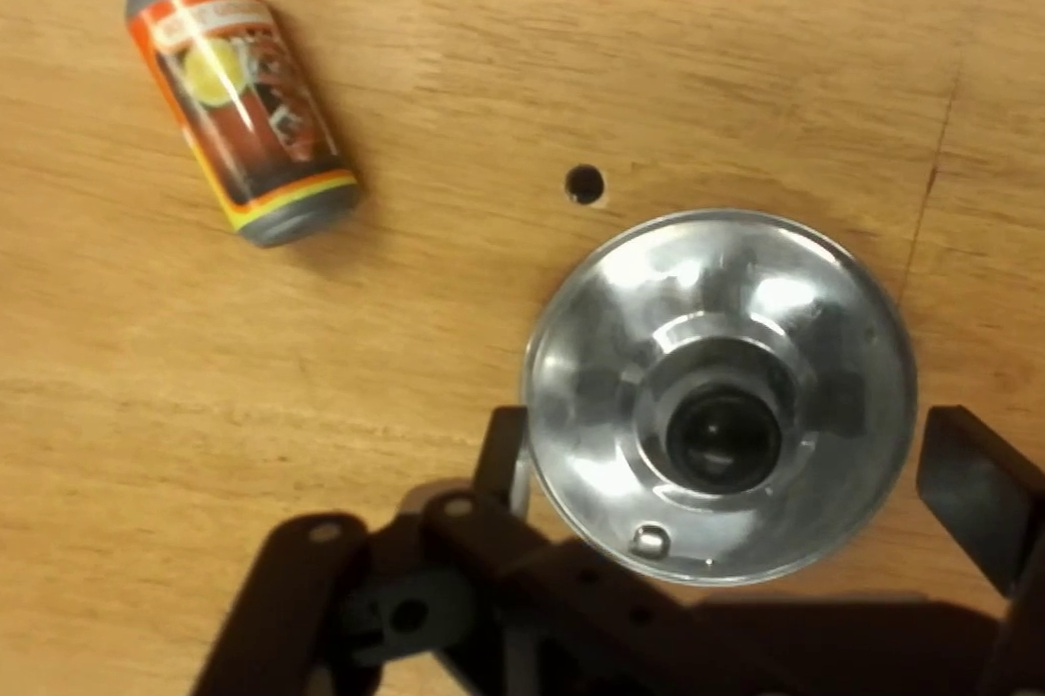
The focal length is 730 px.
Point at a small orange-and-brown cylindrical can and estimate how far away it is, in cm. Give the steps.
Position in the image: (202, 29)
Edge pixels: (183, 131), (299, 71)
Size in pixels = √((299 − 183)² + (131 − 71)²) = 131 px
True size ≈ 2.7 cm
Distance from the camera = focal length × true size ÷ size in pixels = 730 × 2.7 ÷ 131 = 15.0 cm
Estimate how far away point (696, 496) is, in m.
0.179
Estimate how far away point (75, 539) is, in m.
0.208
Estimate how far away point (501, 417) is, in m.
0.148
